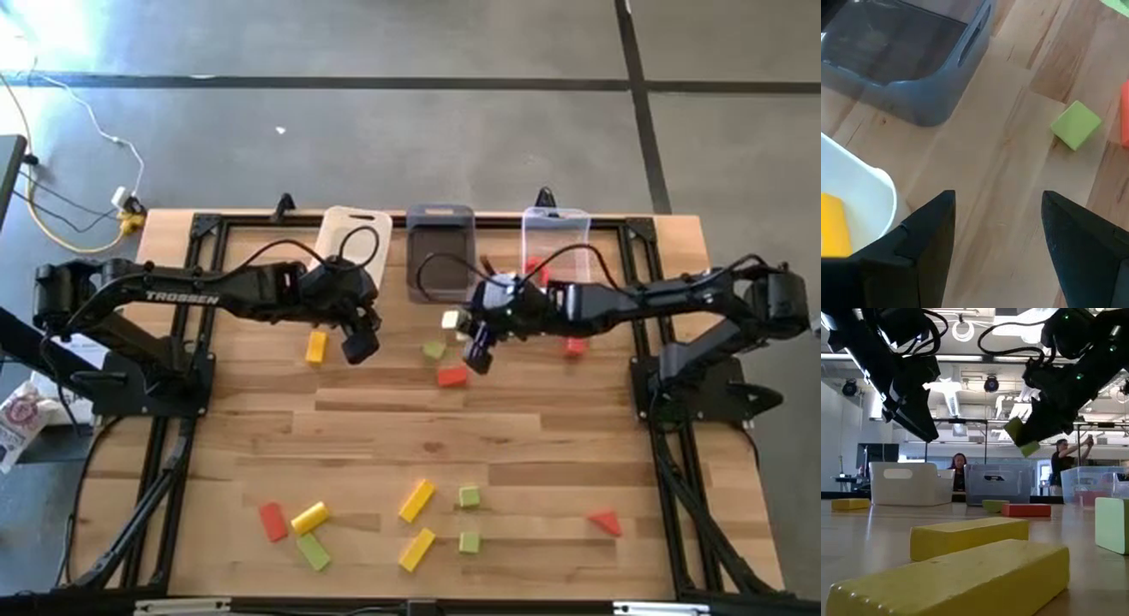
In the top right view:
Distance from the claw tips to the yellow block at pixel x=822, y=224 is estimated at 16.2 cm.
